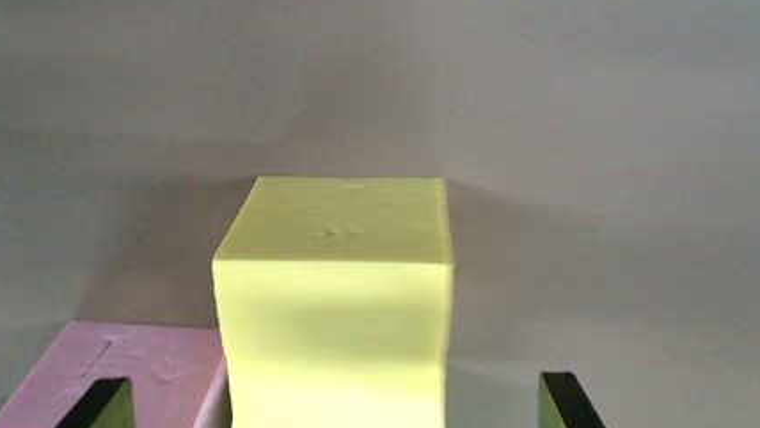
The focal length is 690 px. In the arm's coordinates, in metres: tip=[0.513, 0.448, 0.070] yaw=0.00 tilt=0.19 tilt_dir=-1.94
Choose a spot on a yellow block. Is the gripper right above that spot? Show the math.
Yellow block: pixel (336, 309)
Where the gripper would land: (342, 357)
Gap right in the picture: about -0.001 m
Gap up in the picture: about 0.014 m
Picture right, in the arm's axes = (cos(yaw), sin(yaw)) = (cos(0.00), sin(0.00)) = (1.000, 0.000)
Picture up, in the arm's axes = (-sin(yaw), cos(yaw)) = (0.000, 1.000)
Move = gap right * picture right + gap up * picture up = -0.001 * (1.000, 0.000) + 0.014 * (0.000, 1.000) = (-0.001, 0.014) m
Goal = tip + move = (0.513, 0.448) + (-0.001, 0.014) = (0.512, 0.462) m
Distance to move = sqrt((-0.001)^2 + 0.014^2) = 0.014 m
Lined up (within 0.02 m)? 0.014 < 0.02, so yes
